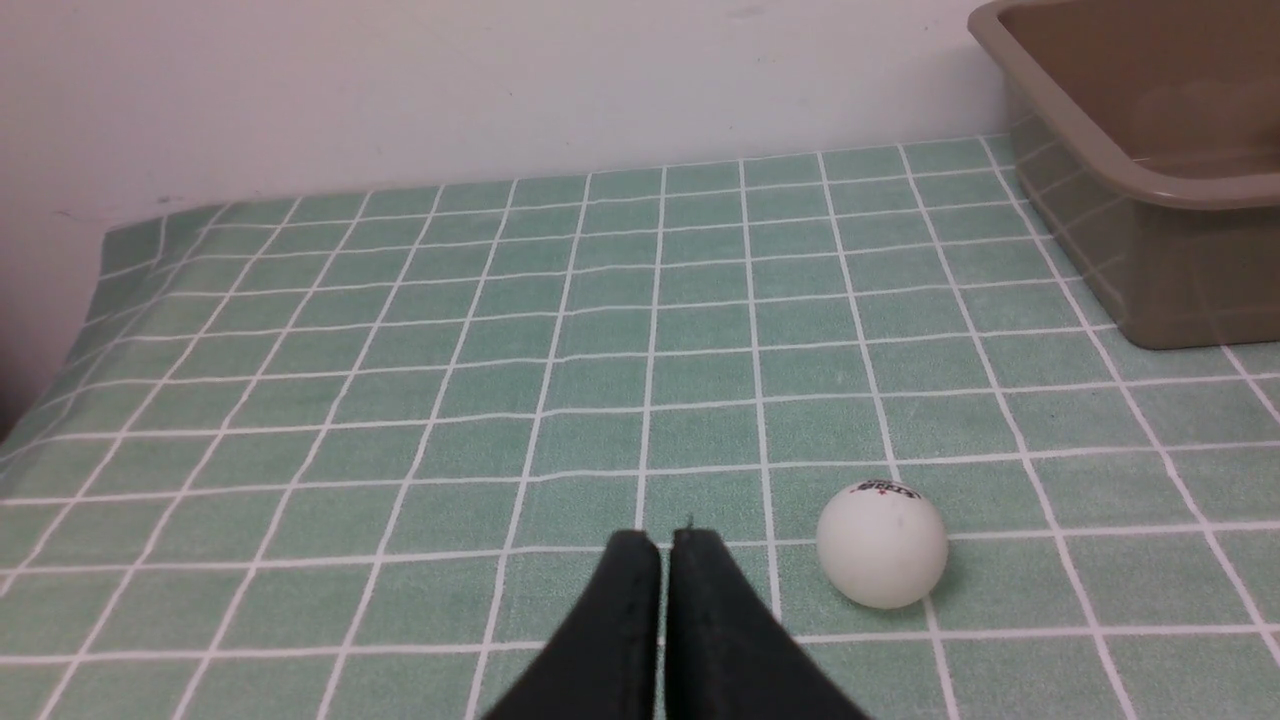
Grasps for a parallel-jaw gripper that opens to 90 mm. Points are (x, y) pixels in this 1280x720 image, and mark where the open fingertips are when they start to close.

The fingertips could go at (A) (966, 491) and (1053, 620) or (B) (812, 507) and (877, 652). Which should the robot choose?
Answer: B

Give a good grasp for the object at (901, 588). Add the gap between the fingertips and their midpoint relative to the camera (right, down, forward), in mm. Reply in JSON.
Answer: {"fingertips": [[775, 617], [998, 549]], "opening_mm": 76, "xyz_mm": [76, 65, 280]}

